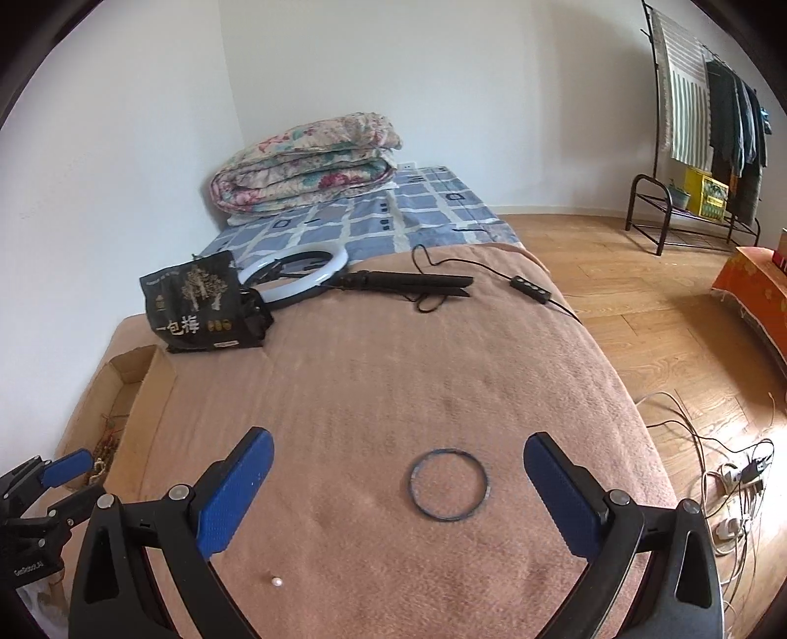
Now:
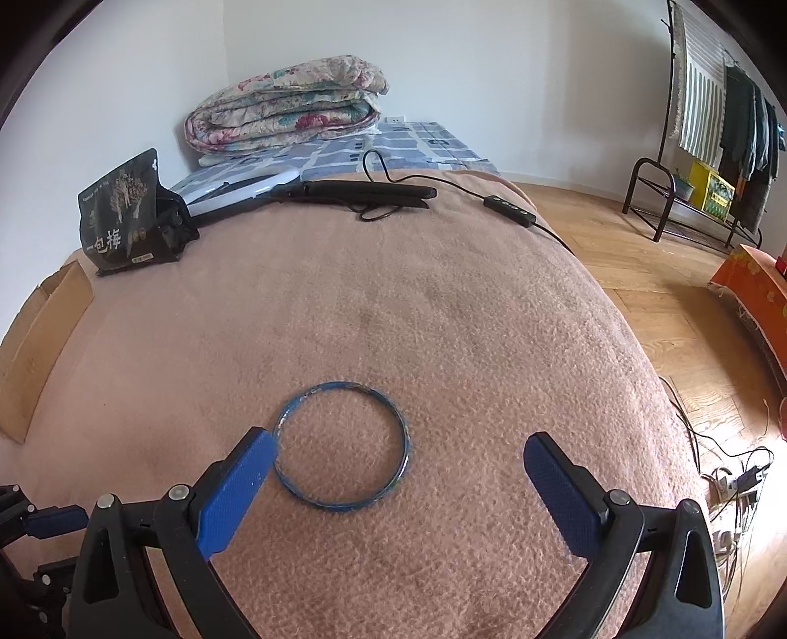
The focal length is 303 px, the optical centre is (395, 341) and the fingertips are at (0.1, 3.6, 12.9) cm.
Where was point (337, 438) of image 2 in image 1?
[449, 482]
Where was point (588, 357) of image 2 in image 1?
[588, 413]
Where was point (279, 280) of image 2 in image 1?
[374, 374]
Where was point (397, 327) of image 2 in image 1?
[470, 408]
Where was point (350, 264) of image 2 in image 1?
[425, 358]
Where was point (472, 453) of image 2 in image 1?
[522, 480]
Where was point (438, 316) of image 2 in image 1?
[494, 398]
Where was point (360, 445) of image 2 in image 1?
[462, 483]
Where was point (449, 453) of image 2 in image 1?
[510, 481]
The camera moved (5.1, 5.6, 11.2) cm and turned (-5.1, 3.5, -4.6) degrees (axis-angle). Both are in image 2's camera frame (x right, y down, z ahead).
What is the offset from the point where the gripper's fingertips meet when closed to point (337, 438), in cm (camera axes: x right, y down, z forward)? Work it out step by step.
Same point in image 1: (449, 482)
Lens distortion: too large to triangulate
Depth by eye ≈ 14.4 cm
Right of the camera ≈ -2.9 cm
Down from the camera ≈ 4.8 cm
From the fingertips = (right, down, depth) − fingertips = (-2.9, 4.8, 14.4) − (0.1, 3.6, 12.9) = (-3.0, 1.2, 1.5) cm
If I closed now, would that point be between the fingertips? maybe
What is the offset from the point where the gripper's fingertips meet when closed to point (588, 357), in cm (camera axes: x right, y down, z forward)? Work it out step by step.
Same point in image 1: (588, 413)
Lens distortion: too large to triangulate
Depth by eye ≈ 17.3 cm
Right of the camera ≈ 12.9 cm
Down from the camera ≈ 1.0 cm
From the fingertips = (right, down, depth) − fingertips = (12.9, 1.0, 17.3) − (0.1, 3.6, 12.9) = (12.8, -2.6, 4.4) cm
If I closed now, would that point be between the fingertips? no
